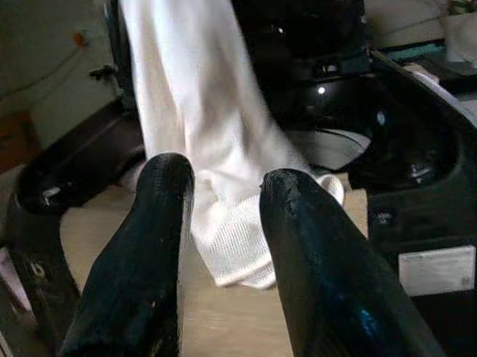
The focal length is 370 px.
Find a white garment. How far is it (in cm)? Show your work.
Position in the image: (198, 113)
Opposite edges: (143, 134), (254, 74)
Size in the image = √((254 − 143)² + (134 − 74)²) = 126 px
True size ≈ 12.9 cm
Distance = focal length × true size ÷ size in the image = 370 × 12.9 ÷ 126 = 37.9 cm
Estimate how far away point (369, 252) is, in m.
0.07
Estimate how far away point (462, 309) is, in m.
0.35
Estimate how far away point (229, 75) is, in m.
0.37
